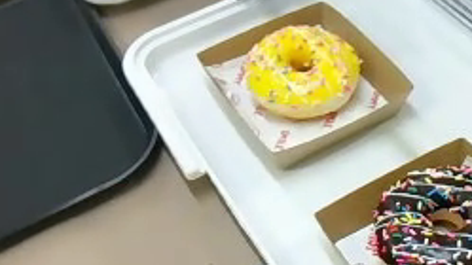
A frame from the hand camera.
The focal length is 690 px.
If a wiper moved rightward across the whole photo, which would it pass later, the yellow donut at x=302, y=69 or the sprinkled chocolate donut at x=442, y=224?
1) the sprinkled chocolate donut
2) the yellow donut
1

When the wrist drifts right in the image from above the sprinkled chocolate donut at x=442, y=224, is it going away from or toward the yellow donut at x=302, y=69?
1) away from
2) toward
1

